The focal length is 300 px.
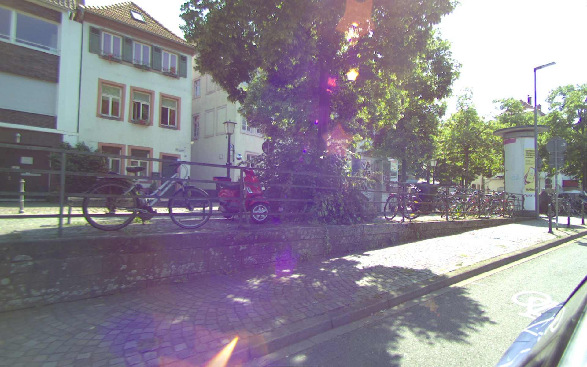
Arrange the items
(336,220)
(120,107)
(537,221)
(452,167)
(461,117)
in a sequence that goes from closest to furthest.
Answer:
(336,220) → (537,221) → (120,107) → (461,117) → (452,167)

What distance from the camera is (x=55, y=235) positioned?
373 centimetres

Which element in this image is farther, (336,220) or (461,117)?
(461,117)

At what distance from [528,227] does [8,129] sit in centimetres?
2161

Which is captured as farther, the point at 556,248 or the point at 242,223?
the point at 556,248

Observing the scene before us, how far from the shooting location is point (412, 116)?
17.9 m

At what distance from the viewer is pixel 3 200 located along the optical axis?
13.9 meters

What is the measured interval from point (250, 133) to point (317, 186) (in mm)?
17677

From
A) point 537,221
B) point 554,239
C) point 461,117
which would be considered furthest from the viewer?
point 461,117

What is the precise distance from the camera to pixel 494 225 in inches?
437

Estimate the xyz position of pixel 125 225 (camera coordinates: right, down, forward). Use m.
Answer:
(-2.48, 0.66, 4.57)

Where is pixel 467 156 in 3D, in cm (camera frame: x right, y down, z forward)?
(1406, -182, 2402)

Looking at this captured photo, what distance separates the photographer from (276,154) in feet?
24.5

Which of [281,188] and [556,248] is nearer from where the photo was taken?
[281,188]

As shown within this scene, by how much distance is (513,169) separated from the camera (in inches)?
614

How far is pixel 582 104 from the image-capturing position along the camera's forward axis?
63.7 feet

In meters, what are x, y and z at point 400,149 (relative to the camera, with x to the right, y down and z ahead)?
(6.43, -1.72, 17.57)

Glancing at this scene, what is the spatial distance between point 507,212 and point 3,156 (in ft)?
77.7

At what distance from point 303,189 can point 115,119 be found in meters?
13.9

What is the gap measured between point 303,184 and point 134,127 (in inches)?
541

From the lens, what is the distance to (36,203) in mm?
13226

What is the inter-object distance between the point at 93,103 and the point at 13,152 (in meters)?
4.03

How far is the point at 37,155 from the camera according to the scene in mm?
14682
